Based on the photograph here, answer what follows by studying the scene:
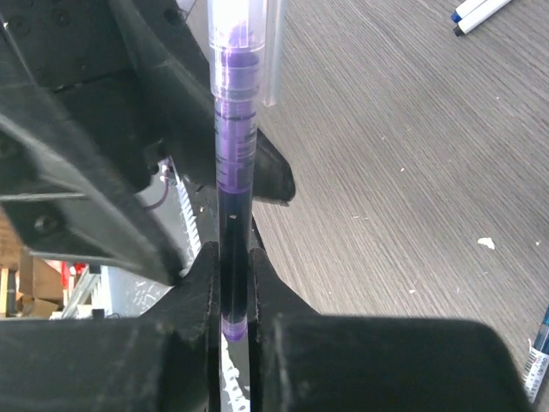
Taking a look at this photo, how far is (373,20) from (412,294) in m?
0.244

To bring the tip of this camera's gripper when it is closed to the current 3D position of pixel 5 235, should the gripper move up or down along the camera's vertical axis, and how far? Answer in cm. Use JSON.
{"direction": "down", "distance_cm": 27.1}

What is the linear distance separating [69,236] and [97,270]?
776 mm

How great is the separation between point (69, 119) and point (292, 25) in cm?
38.6

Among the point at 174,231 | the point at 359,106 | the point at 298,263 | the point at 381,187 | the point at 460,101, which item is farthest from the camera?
the point at 174,231

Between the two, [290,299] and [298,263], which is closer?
[290,299]

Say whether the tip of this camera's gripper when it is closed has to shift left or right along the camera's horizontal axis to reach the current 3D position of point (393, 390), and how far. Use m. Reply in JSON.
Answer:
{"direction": "right", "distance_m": 0.025}

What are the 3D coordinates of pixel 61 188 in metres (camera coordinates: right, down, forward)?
(-0.066, -0.006, 0.110)

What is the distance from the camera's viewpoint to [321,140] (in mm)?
375

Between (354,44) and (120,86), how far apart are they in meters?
0.272

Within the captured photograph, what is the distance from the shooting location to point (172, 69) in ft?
0.435

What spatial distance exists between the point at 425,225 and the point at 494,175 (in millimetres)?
56

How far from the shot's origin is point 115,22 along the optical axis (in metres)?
0.144

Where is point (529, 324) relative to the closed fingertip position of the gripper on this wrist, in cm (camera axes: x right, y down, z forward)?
(16.7, 5.1, 8.2)

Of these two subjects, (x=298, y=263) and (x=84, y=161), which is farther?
(x=298, y=263)

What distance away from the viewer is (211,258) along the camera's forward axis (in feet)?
0.396

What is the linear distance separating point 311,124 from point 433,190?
0.150 m

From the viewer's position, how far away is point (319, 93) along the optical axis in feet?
1.264

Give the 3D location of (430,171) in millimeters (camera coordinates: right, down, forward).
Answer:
(116, -26, 289)

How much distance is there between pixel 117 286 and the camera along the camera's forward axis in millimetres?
725

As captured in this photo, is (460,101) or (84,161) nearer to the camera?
(84,161)

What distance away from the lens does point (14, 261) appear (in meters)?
3.272

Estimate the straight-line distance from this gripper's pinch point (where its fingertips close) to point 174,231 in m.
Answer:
0.450

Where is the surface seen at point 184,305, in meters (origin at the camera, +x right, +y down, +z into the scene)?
(-0.021, 0.023, 0.084)

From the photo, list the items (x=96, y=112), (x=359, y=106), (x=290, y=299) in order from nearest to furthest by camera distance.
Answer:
(x=290, y=299) < (x=96, y=112) < (x=359, y=106)

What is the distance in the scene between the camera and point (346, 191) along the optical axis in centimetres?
34.4

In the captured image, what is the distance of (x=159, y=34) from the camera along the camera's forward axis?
13.1 centimetres
